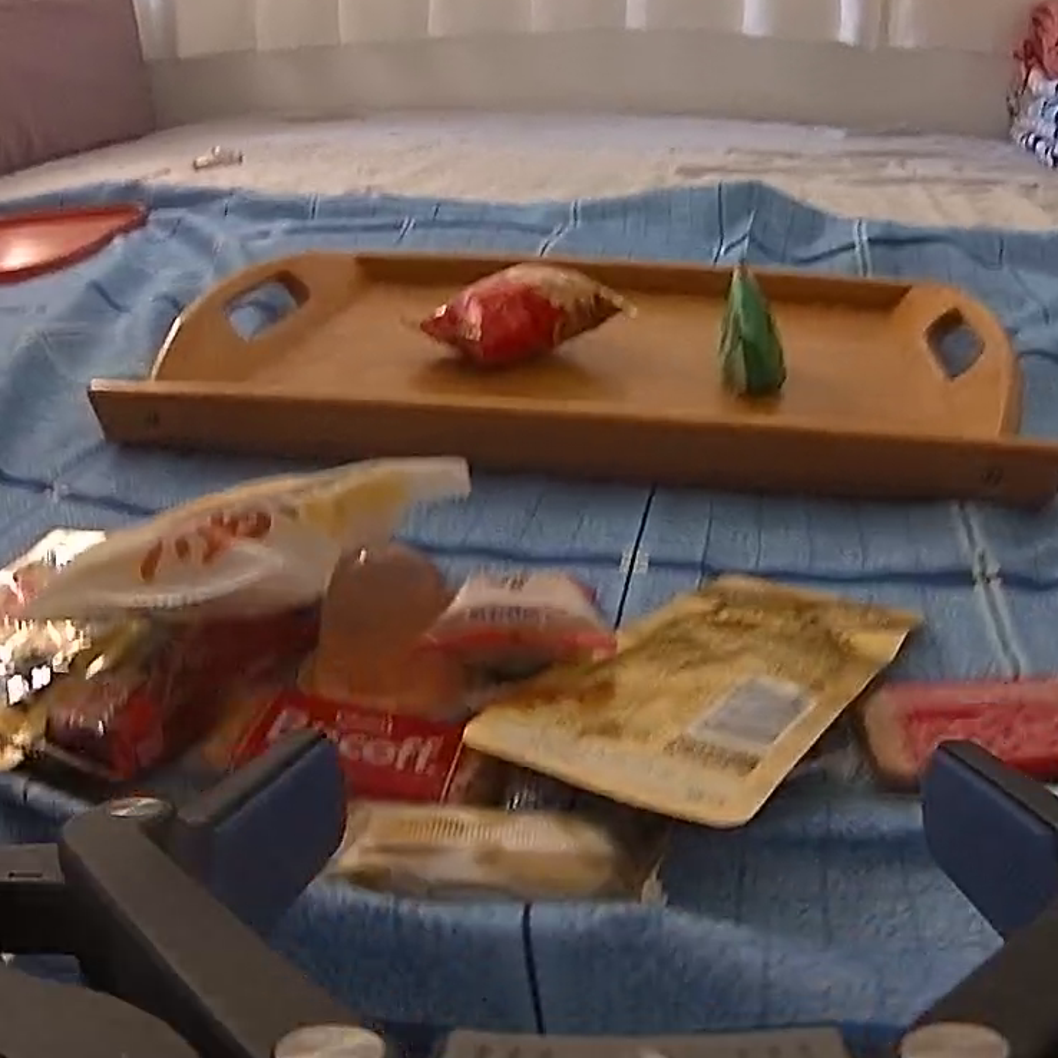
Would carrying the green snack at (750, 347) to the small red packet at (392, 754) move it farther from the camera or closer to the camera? Closer
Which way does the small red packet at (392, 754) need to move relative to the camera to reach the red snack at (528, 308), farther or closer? Farther
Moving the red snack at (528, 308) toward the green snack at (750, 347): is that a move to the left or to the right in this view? Right
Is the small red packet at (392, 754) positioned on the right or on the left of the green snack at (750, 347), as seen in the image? Left
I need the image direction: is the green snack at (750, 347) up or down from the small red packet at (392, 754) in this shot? Up
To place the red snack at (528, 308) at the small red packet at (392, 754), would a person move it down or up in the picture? Down
